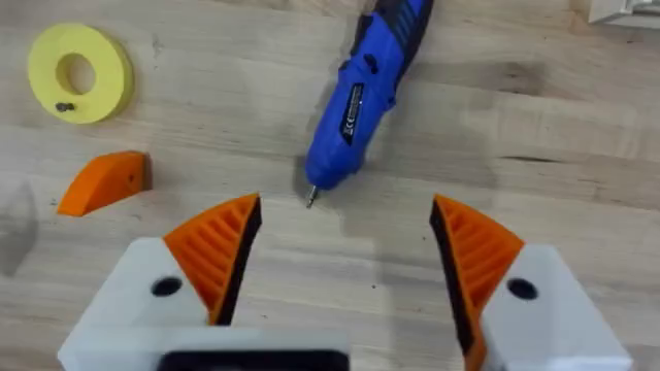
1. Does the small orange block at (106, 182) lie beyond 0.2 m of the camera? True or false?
true
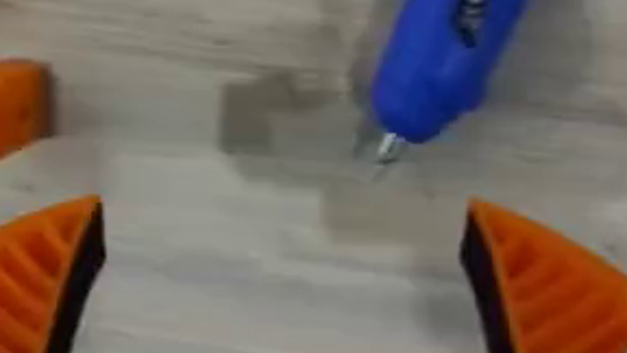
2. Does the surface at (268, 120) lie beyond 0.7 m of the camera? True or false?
false
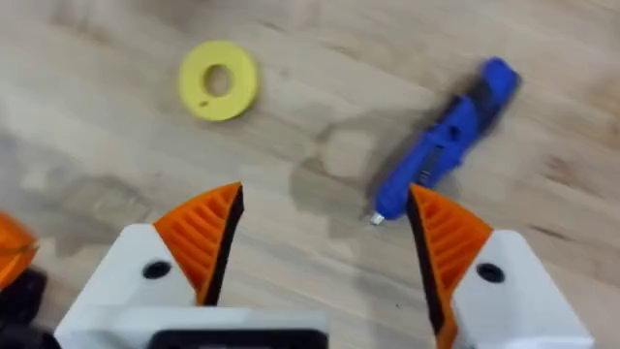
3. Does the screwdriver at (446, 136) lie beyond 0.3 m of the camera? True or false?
true
